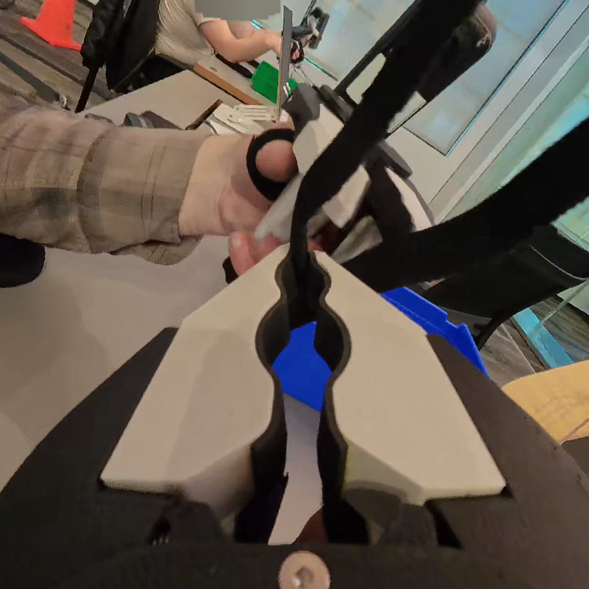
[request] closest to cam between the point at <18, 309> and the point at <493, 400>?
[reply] point at <493, 400>
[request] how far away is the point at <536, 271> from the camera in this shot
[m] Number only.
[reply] 1.14
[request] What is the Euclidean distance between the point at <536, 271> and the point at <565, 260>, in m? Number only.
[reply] 0.09
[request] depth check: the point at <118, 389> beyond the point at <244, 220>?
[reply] Nope
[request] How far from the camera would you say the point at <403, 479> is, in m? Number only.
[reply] 0.06
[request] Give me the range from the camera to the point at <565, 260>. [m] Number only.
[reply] 1.14
